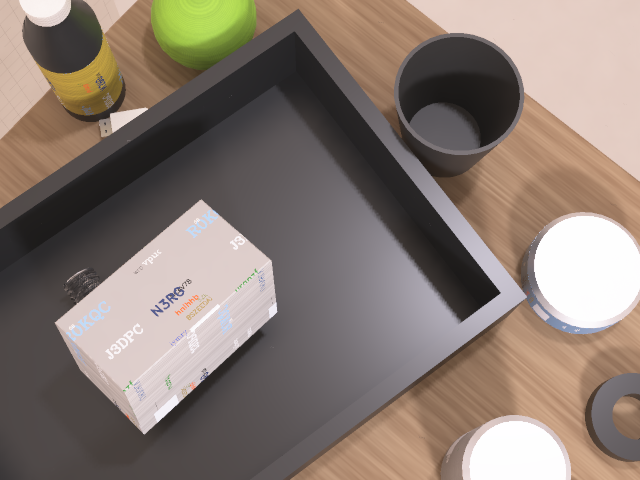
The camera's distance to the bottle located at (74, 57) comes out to 0.72 metres.
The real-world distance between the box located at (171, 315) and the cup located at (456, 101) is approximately 0.30 metres.
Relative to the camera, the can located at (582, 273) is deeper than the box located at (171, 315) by 0.10 metres.
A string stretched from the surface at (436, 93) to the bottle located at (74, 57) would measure 0.27 metres.
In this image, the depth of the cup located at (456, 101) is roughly 0.83 metres.
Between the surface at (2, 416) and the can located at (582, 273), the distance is 0.43 metres.
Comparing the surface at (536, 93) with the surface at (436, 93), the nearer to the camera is the surface at (436, 93).
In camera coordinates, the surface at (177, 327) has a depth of 0.66 metres.
